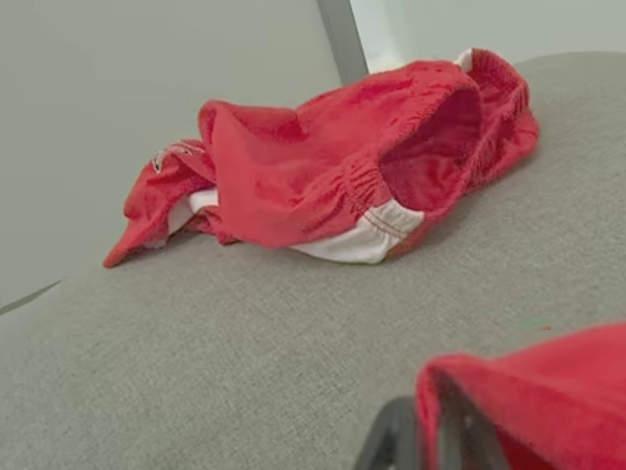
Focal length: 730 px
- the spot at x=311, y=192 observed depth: 34 centimetres
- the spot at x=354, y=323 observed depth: 31 centimetres
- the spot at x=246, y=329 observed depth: 34 centimetres
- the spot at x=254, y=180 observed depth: 36 centimetres
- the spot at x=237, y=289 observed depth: 38 centimetres
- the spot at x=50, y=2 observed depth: 101 centimetres
